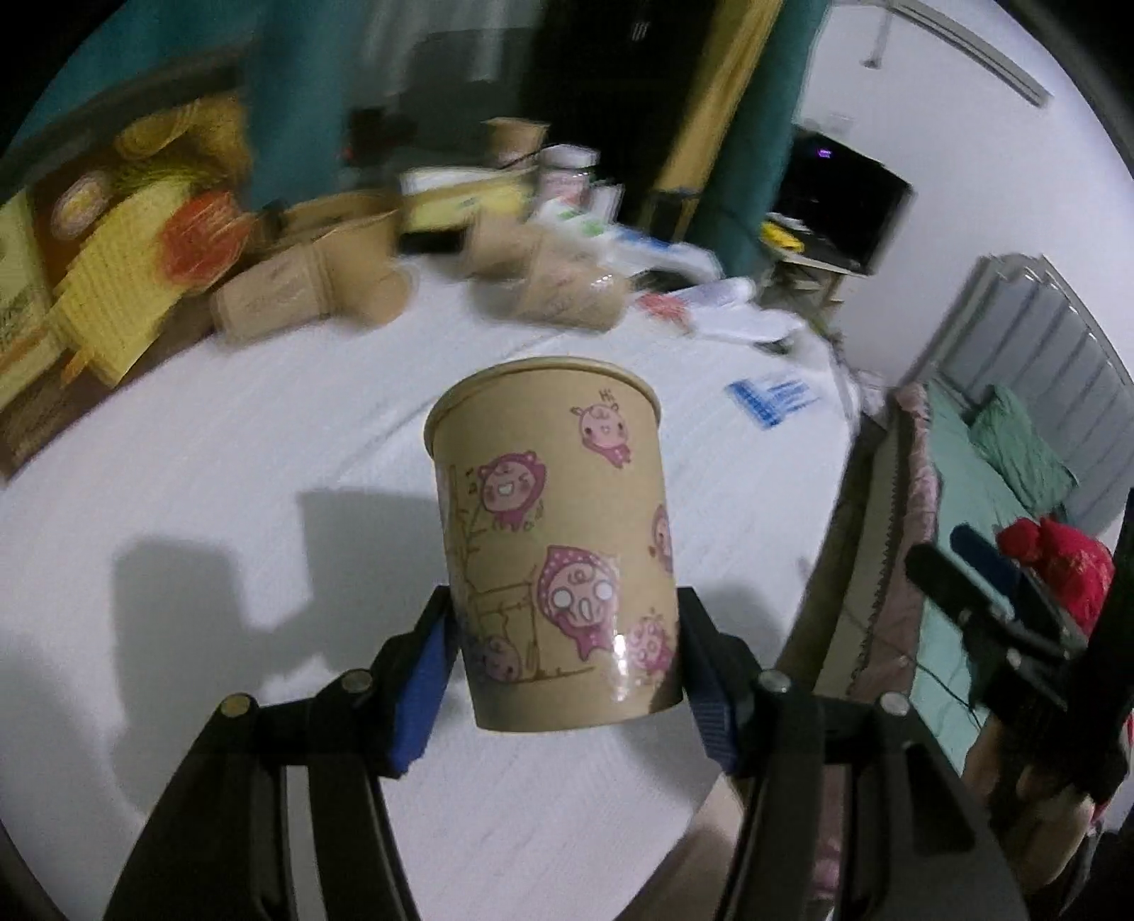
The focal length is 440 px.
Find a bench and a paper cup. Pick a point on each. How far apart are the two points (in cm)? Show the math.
Bench: pixel (249, 454), depth ≈ 22.1 cm
Paper cup: pixel (553, 546), depth ≈ 9.0 cm
Difference in the image plane ≈ 19.6 cm
Depth difference = 22.1 − 9.0 = 13.1 cm
Straight-line distance = √(difference in the image plane² + depth difference²) = √(19.6² + 13.1²) = 23.6 cm
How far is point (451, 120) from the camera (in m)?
0.859
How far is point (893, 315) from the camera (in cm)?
140.0
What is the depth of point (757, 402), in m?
0.357
